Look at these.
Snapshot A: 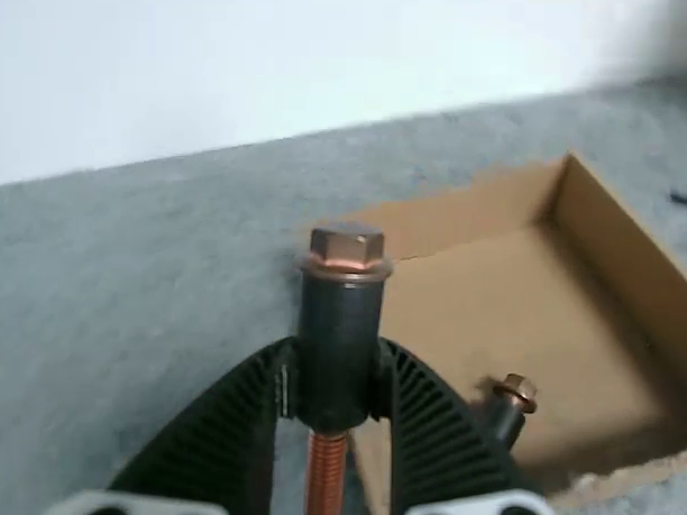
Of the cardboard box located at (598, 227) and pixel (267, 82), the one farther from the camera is pixel (267, 82).
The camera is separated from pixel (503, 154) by 35.6 centimeters.
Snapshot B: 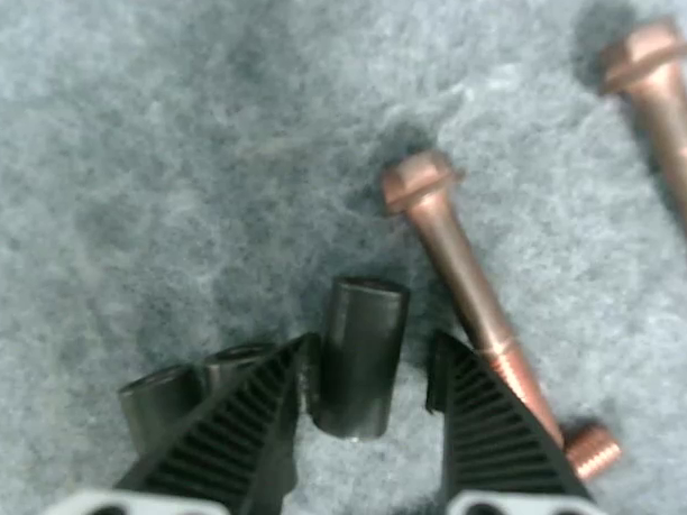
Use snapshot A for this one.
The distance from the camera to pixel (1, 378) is 29.5 centimeters.
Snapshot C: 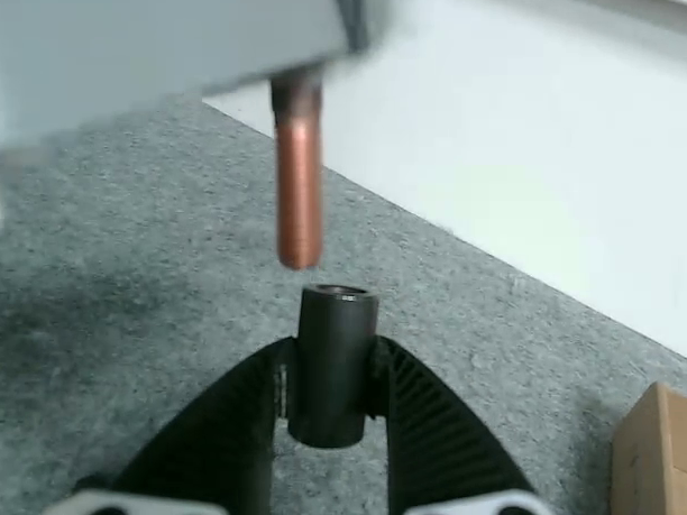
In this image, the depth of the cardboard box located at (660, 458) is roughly 23.8 centimeters.
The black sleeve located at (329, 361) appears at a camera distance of 10.9 centimeters.
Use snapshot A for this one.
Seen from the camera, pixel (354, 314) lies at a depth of 10.3 centimeters.
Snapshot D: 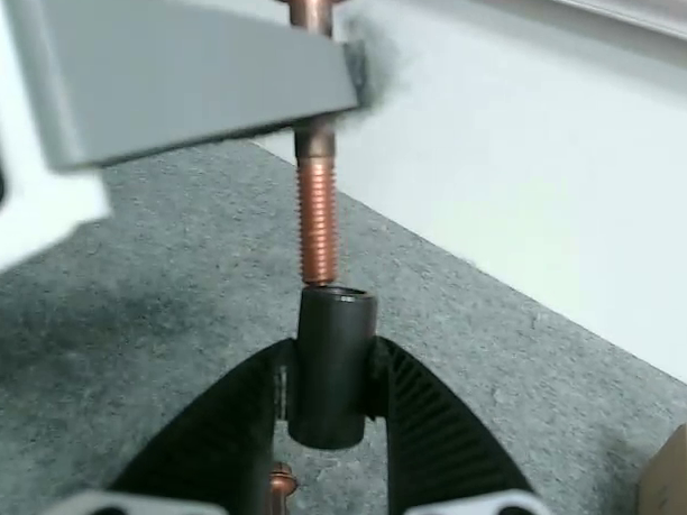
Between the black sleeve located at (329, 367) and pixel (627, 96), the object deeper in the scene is pixel (627, 96).
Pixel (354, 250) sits 46.8 centimeters from the camera.
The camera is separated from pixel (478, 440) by 9.0 centimeters.
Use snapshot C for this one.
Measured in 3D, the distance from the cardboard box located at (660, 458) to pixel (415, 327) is 16.4 centimeters.
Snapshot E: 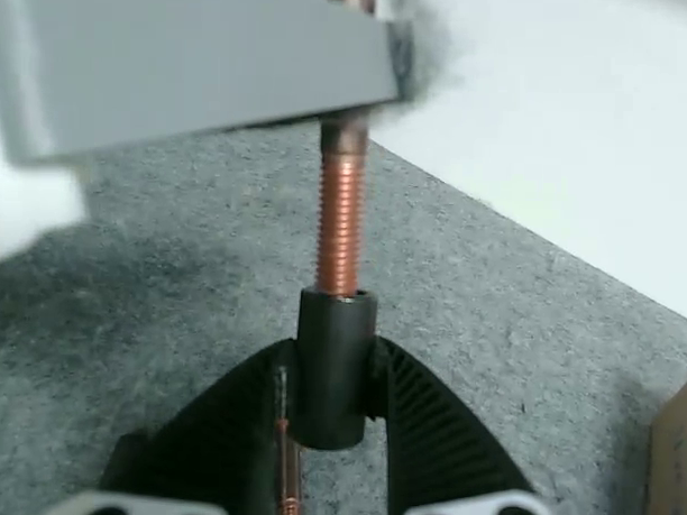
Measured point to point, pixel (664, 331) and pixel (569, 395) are 14.3 centimeters apart.
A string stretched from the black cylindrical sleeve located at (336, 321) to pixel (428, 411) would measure 3.1 centimeters.
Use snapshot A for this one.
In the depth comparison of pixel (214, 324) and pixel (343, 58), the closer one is pixel (214, 324).
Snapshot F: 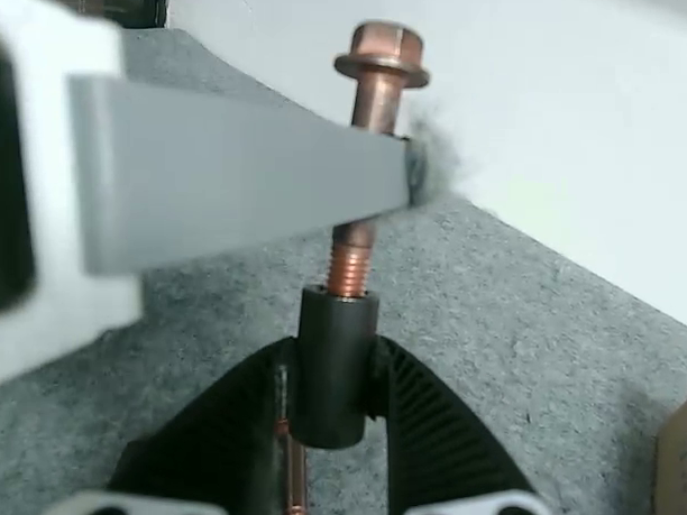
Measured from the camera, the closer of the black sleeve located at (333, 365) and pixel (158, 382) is the black sleeve located at (333, 365).
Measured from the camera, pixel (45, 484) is 19.9 centimeters away.
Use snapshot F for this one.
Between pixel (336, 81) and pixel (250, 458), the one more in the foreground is pixel (250, 458).
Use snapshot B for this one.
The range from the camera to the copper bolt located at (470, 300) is 11.0 centimeters.
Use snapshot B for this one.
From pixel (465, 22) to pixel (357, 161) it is 3.9 centimeters.
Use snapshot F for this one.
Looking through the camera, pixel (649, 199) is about 40.6 centimeters away.
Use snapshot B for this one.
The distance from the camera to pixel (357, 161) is 11.9 centimeters.
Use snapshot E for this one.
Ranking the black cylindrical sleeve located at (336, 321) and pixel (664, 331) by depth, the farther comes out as pixel (664, 331).
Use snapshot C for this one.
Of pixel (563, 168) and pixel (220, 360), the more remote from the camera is pixel (563, 168).
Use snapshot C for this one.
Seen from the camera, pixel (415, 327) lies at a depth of 35.9 centimeters.
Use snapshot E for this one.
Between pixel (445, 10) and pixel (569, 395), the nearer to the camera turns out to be pixel (569, 395).
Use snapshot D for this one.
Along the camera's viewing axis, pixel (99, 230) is 38.7 centimeters out.
